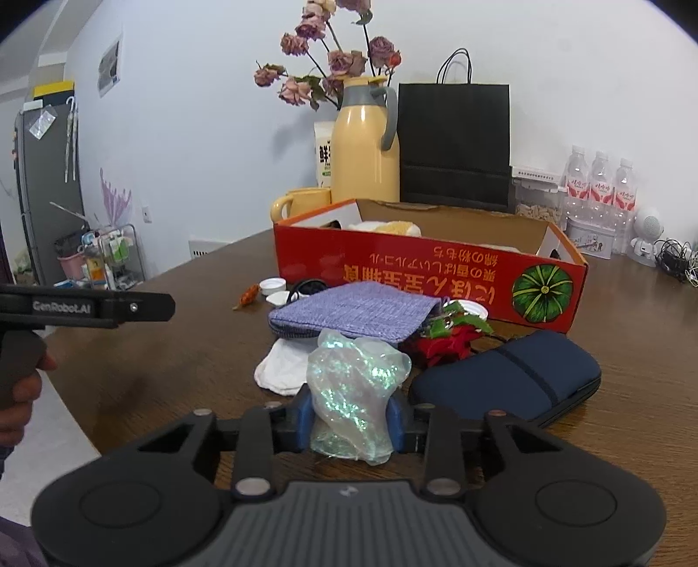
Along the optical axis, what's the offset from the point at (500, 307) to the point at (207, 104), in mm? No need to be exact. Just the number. 662
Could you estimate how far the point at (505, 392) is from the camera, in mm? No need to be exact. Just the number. 160
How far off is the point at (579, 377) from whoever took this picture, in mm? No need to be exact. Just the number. 167
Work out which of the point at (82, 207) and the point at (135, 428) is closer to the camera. point at (135, 428)
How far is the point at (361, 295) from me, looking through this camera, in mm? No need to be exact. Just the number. 247
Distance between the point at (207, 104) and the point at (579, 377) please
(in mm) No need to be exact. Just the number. 1324
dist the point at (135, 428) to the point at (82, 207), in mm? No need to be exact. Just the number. 2732
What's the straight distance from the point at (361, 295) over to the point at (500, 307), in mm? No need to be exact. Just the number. 135
